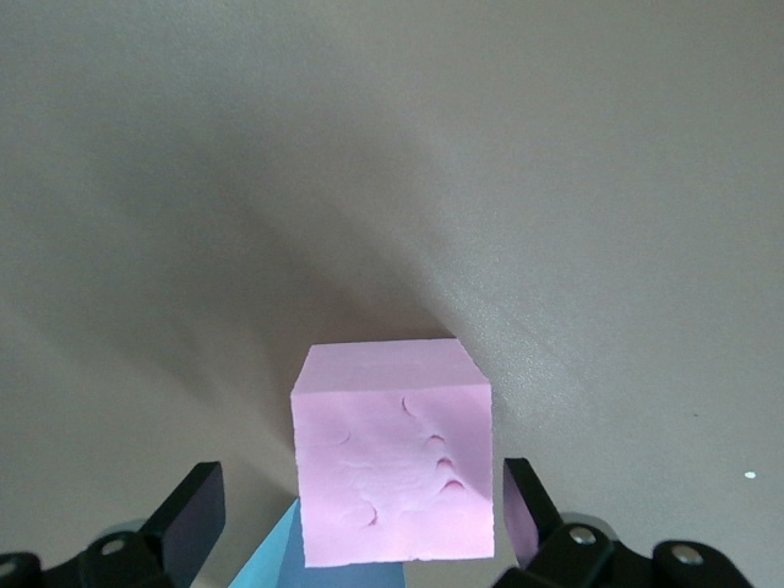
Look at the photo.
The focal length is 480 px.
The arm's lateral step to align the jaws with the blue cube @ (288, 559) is 2.9 centimetres left.
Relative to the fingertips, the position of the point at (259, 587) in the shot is lower.
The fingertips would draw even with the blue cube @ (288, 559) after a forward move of 0.9 centimetres.
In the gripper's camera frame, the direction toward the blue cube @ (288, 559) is down.
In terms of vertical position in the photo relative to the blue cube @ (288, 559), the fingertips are further up.
